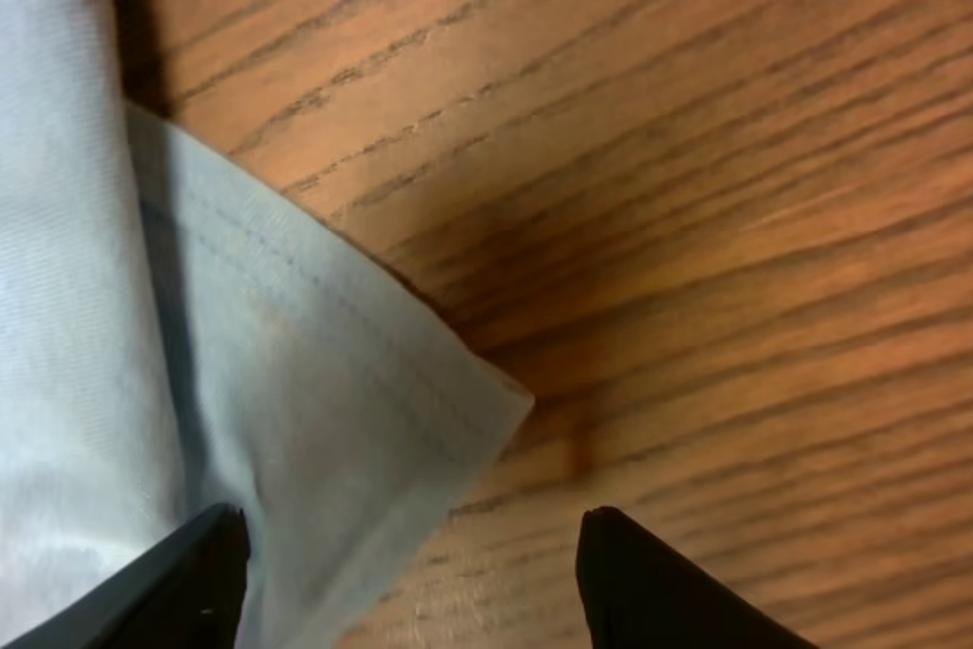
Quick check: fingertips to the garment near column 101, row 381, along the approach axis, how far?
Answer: 0.020 metres
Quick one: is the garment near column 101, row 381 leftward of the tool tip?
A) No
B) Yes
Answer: B
